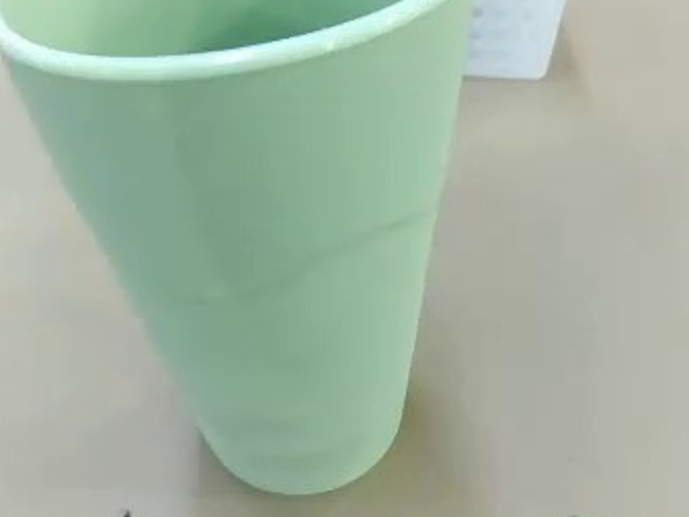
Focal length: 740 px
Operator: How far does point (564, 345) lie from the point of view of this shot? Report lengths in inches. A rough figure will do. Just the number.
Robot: 10
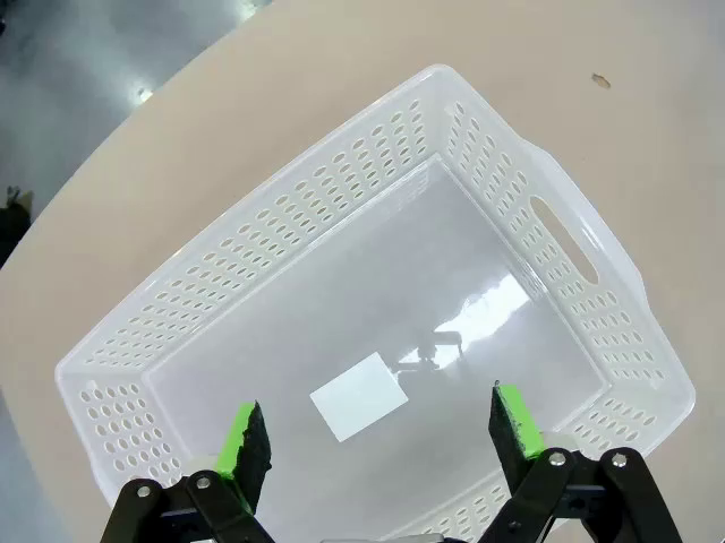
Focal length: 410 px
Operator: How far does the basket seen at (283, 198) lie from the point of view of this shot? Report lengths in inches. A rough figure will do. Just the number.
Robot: 8
